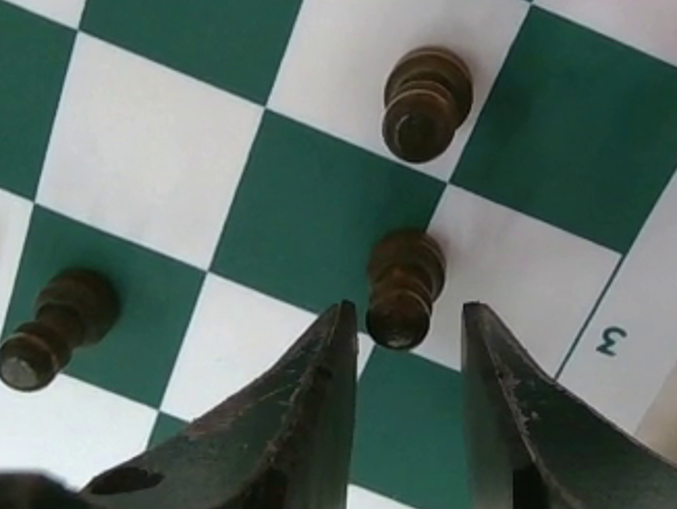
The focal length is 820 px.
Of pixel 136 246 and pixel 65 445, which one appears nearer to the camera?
pixel 136 246

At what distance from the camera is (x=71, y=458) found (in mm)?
195

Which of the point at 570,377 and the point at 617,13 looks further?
the point at 570,377

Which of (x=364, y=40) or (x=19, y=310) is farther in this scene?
(x=19, y=310)

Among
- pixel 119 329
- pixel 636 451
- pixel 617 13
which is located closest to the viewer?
pixel 636 451

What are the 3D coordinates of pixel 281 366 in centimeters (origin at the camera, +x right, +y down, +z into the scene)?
(-0.7, 1.5, 11.1)

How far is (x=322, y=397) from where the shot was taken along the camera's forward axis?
0.10 m

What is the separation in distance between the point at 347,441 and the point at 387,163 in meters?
0.05

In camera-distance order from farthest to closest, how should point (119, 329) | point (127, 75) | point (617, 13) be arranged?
point (119, 329)
point (127, 75)
point (617, 13)

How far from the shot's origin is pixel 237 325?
173 mm

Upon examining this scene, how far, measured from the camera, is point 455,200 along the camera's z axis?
154mm

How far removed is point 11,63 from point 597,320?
123 millimetres

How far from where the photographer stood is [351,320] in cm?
13.7

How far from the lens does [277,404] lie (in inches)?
3.86

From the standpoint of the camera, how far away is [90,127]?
16.1cm

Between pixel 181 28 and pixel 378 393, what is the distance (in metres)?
0.08

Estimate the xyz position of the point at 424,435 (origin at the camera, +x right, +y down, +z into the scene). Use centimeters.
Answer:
(1.9, 3.9, 17.7)

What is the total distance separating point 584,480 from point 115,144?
11.7 centimetres

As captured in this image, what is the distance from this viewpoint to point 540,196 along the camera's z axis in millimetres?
151

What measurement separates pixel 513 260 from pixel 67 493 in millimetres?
129

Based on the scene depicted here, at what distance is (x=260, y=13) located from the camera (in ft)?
0.48

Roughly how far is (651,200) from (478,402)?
0.06 m

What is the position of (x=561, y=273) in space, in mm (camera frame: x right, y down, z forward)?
(44, 4, 156)
